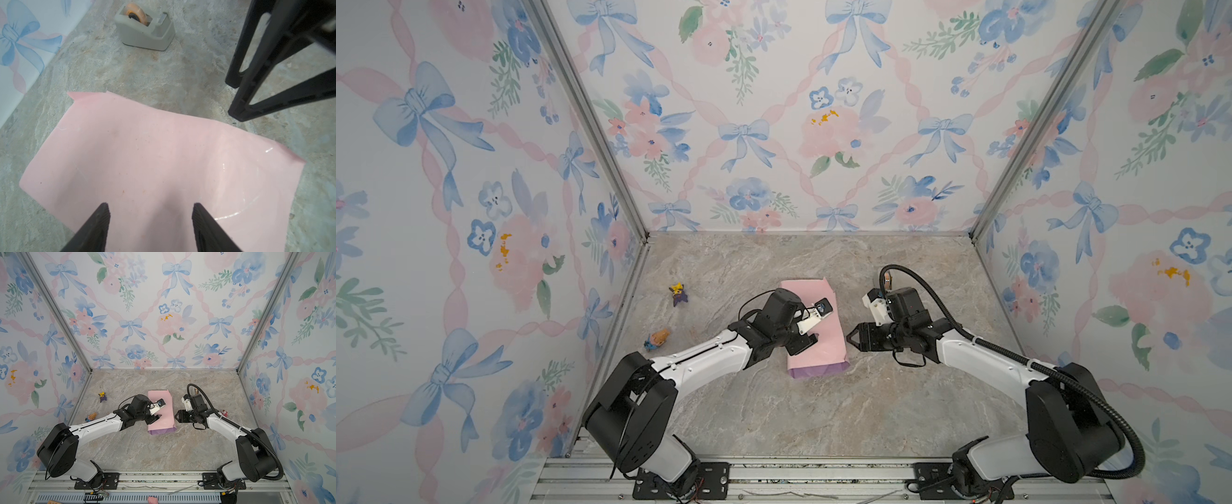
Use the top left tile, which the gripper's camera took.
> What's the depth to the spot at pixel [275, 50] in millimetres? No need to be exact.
87
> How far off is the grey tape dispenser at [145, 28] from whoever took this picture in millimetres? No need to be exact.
273
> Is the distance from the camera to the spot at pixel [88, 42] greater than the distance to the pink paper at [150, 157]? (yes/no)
Yes
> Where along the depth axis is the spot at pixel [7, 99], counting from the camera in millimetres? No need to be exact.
323
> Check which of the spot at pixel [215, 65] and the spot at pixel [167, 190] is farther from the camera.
spot at pixel [215, 65]
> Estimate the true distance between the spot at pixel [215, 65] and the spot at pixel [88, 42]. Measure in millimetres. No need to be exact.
320
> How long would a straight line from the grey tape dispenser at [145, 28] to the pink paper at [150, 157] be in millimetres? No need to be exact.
240
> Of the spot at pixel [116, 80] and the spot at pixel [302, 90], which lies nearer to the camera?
spot at pixel [302, 90]
